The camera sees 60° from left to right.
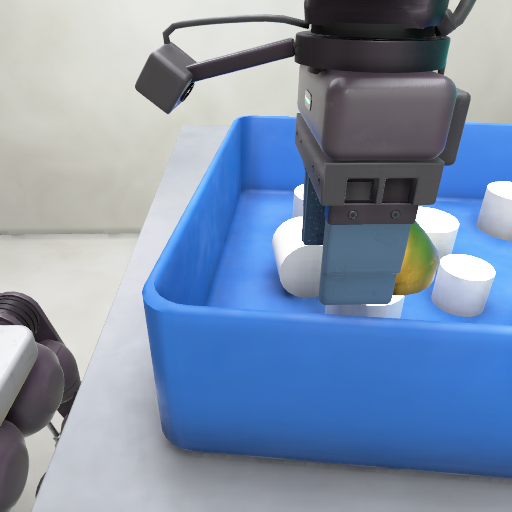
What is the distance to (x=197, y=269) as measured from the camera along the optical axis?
1.213 feet

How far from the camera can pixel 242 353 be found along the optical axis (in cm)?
24.4

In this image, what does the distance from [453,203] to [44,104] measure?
5.840 ft

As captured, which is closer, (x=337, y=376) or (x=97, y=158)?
(x=337, y=376)

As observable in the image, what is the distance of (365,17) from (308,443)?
0.236 m

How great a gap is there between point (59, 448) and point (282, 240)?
255mm

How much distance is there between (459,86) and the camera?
6.213 ft

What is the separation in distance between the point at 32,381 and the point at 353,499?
1.743 feet

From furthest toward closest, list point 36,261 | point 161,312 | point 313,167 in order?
1. point 36,261
2. point 161,312
3. point 313,167

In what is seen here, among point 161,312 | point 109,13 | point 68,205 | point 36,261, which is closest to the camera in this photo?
point 161,312

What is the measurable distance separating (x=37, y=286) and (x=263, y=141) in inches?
58.12

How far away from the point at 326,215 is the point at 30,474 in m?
1.186

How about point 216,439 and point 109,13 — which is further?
point 109,13

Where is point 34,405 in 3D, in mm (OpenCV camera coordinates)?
(-319, 216, 638)

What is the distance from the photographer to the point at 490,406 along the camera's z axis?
247 millimetres

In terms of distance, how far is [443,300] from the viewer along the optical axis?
417mm

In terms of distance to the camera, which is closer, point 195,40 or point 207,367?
point 207,367

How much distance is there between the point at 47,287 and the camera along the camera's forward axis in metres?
1.769

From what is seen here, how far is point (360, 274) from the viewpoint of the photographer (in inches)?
8.85

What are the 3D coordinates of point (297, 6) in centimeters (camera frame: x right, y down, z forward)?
(16.1, -96.7, 171.5)

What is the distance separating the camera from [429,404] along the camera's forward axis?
25.1 centimetres

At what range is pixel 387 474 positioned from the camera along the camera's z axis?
0.930 feet

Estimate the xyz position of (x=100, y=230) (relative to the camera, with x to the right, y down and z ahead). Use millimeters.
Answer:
(-760, -125, 2163)
